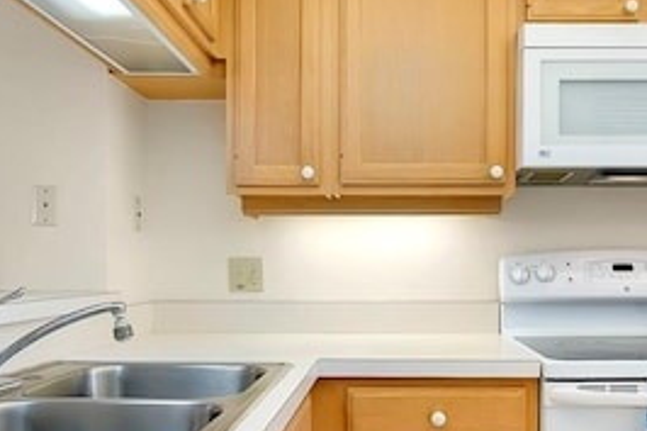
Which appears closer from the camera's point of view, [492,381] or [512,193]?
[492,381]

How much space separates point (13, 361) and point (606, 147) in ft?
5.18

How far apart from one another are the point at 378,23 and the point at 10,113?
106 cm

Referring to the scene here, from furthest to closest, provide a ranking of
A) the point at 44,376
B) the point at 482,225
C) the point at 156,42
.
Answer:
1. the point at 482,225
2. the point at 156,42
3. the point at 44,376

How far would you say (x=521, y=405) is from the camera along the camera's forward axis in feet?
5.81

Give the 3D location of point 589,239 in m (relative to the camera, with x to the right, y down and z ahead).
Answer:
(0.87, 0.08, 2.37)

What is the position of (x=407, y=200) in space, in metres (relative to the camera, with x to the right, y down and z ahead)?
(0.26, -0.04, 2.25)

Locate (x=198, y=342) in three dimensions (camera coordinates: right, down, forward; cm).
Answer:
(-36, 37, 218)

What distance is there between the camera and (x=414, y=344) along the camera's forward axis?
210 cm

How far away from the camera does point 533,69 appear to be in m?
2.07

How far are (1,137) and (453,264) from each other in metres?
1.39

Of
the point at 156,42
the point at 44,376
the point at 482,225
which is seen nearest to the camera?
the point at 44,376

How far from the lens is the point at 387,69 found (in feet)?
7.14

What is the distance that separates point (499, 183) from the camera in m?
2.14

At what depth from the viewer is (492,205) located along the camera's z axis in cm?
227

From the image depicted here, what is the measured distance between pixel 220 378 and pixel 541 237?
121 centimetres

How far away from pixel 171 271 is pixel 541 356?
1237 mm

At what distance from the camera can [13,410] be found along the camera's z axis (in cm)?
131

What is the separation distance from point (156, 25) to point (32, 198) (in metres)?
0.70

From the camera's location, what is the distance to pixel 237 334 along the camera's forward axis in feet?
7.92

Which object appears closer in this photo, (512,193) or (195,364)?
(195,364)

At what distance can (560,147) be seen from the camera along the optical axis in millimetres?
2049
